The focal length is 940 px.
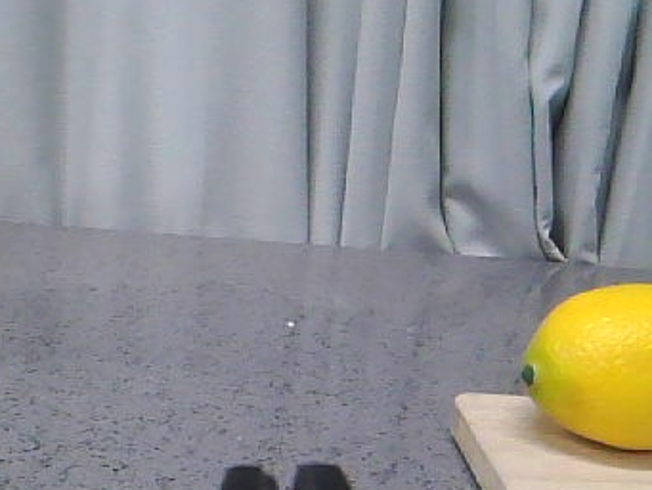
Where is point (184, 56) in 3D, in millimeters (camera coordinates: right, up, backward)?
(-108, 143, -716)

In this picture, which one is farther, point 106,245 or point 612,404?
point 106,245

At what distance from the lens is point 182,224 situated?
0.744 metres

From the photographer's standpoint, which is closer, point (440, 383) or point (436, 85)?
point (440, 383)

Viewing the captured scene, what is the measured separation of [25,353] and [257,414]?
0.429ft

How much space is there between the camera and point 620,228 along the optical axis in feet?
2.501

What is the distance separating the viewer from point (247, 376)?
0.473m

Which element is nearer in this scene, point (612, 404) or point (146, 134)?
point (612, 404)

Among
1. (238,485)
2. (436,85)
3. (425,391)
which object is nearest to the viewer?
(238,485)

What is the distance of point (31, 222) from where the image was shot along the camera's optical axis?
0.734 m

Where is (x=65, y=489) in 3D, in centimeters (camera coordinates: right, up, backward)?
(-9.7, -9.1, -34.8)

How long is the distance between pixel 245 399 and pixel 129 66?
0.372m

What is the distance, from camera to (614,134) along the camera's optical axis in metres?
0.749

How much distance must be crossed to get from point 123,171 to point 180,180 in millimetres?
47

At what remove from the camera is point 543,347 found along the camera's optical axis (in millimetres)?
370

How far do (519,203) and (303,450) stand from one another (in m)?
0.404

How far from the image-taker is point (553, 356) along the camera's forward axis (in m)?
0.365

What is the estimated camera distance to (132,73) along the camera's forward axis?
730 millimetres

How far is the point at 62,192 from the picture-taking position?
74.3 cm

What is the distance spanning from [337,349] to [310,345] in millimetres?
15

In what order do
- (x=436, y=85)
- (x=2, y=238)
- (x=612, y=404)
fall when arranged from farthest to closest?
(x=436, y=85)
(x=2, y=238)
(x=612, y=404)

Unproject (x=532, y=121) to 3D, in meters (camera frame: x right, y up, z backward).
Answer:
(0.155, 0.093, -0.722)

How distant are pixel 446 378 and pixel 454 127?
0.299m
